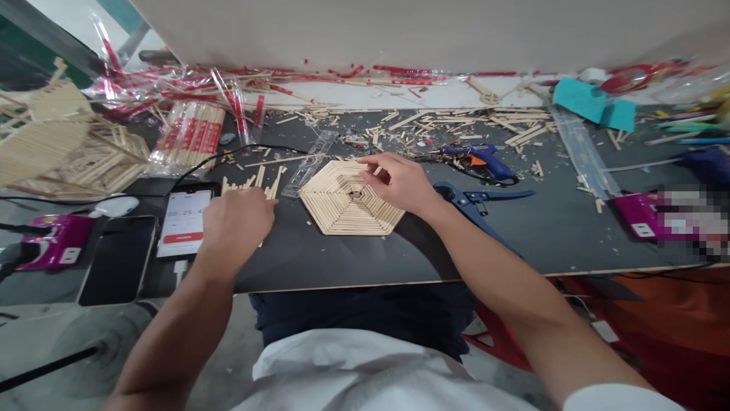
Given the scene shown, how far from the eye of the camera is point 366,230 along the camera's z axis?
300 mm

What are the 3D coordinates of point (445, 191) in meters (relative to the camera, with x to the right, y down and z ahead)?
(0.140, -0.032, 0.353)

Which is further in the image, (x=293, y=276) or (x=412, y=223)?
(x=412, y=223)

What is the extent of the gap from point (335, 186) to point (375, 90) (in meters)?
0.336

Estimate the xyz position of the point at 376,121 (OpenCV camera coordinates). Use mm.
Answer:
(23, -239, 409)

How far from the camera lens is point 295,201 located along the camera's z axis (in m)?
0.313

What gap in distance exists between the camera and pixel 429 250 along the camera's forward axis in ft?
1.018

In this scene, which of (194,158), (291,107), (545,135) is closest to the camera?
(194,158)

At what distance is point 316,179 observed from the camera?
1.062ft

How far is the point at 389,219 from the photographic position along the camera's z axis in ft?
1.022

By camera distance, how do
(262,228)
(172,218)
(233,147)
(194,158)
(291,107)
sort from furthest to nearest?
(291,107) > (233,147) > (194,158) > (172,218) > (262,228)

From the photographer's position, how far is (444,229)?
0.274m

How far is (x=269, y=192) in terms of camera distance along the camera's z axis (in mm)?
307

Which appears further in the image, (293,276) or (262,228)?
(293,276)

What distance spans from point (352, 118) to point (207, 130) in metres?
0.289

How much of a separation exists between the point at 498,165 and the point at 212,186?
0.503 meters

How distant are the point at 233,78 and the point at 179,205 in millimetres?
347

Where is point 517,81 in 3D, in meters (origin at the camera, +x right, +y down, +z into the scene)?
(0.358, -0.388, 0.494)

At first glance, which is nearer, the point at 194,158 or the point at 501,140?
the point at 194,158

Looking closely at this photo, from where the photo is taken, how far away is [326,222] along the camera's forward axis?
0.969 feet

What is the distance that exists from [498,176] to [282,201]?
1.253ft

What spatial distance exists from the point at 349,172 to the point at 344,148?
80mm

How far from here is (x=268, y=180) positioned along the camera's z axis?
31.9 centimetres
